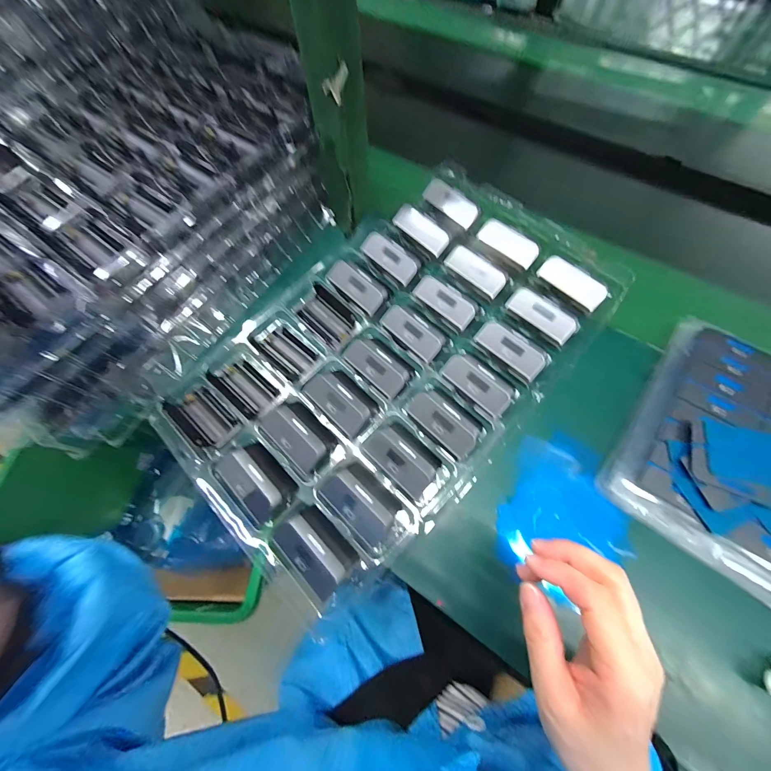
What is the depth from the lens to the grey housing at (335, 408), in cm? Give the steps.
Edge pixels: (314, 375), (367, 426)
Actual size across the line of sight ≈ 7.7 cm
Size in pixels = √((367 - 314)² + (426 - 375)²) = 74 px
Focal length ≈ 330 px
Distance = focal length · actual size / size in pixels = 330 · 7.7 / 74 = 34.3 cm
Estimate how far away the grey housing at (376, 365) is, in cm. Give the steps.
Edge pixels: (350, 342), (402, 390)
Actual size across the line of sight ≈ 7.8 cm
Size in pixels = √((402 - 350)² + (390 - 342)²) = 71 px
Distance = focal length · actual size / size in pixels = 330 · 7.8 / 71 = 36.3 cm
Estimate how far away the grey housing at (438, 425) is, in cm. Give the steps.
Edge pixels: (413, 396), (473, 451)
Actual size across the line of sight ≈ 8.2 cm
Size in pixels = √((473 - 413)² + (451 - 396)²) = 81 px
Distance = focal length · actual size / size in pixels = 330 · 8.2 / 81 = 33.4 cm
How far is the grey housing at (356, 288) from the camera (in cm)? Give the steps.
Edge pixels: (332, 265), (381, 306)
Actual size across the line of sight ≈ 7.6 cm
Size in pixels = √((381 - 332)² + (306 - 265)²) = 64 px
Distance = focal length · actual size / size in pixels = 330 · 7.6 / 64 = 39.2 cm
